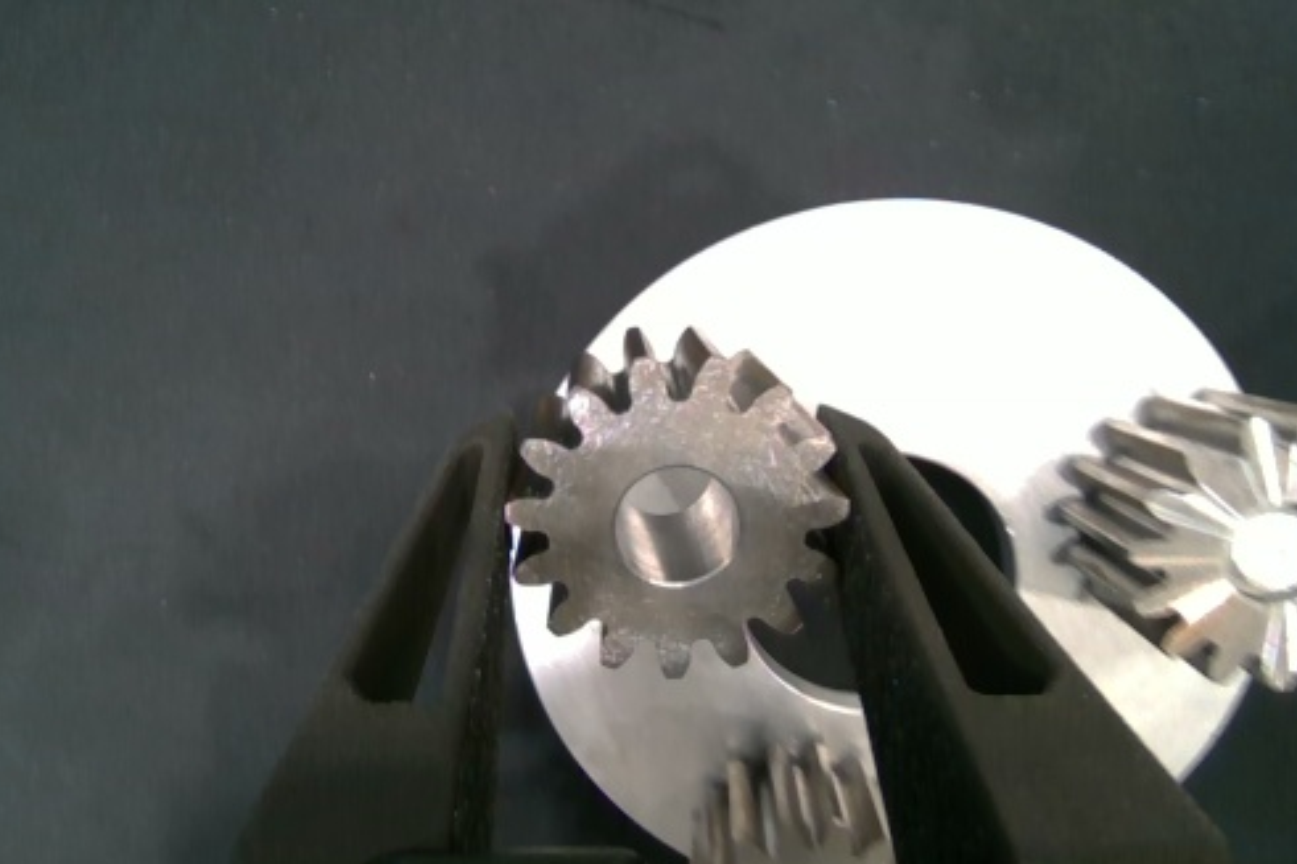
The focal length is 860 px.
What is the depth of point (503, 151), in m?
0.16
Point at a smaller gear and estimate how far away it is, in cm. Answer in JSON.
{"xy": [791, 862], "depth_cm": 14.6}
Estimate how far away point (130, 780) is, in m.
0.20
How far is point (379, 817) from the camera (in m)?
0.07
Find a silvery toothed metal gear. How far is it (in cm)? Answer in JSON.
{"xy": [1242, 519], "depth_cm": 12.2}
